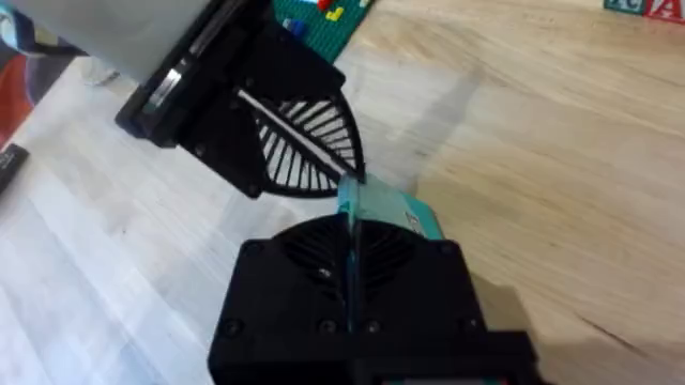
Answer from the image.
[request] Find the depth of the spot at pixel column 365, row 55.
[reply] 15.8 inches.
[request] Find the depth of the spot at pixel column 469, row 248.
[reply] 11.2 inches.
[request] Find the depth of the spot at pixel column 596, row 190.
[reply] 10.6 inches.
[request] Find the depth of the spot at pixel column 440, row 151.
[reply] 12.8 inches.
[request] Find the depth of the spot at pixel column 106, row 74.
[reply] 22.5 inches.
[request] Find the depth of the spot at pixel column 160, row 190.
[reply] 17.3 inches.
